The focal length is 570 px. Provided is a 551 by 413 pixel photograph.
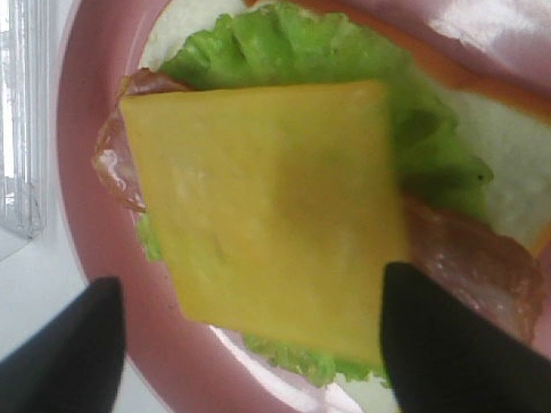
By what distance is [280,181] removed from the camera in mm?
153

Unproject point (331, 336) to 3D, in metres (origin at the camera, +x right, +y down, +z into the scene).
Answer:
(0.016, 0.036, 0.166)

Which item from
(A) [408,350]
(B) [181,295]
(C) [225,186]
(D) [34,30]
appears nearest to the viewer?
(A) [408,350]

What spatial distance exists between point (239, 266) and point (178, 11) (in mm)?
81

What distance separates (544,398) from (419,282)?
3.8 cm

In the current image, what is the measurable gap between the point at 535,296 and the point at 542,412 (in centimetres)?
7.7

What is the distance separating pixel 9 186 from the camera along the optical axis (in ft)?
0.912

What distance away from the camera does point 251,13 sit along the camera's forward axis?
15.5 cm

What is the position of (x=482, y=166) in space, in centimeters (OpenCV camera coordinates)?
(4.9, -1.0, 13.9)

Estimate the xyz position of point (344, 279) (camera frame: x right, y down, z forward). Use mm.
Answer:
(18, 19, 156)

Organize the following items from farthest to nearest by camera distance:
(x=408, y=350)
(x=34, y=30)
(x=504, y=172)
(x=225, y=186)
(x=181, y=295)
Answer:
(x=34, y=30) → (x=181, y=295) → (x=225, y=186) → (x=504, y=172) → (x=408, y=350)

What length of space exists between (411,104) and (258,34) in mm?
47

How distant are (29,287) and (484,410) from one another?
26.7cm

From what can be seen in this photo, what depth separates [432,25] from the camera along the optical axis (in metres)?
0.154

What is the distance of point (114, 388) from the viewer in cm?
11.4

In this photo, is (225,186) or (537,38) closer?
(537,38)

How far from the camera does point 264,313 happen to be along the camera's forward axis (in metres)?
0.178

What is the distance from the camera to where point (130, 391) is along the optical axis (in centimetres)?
27.8

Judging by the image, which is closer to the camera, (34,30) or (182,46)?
(182,46)

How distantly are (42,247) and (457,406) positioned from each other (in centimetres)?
23.8

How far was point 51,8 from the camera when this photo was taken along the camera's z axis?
229 millimetres

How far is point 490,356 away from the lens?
0.280ft
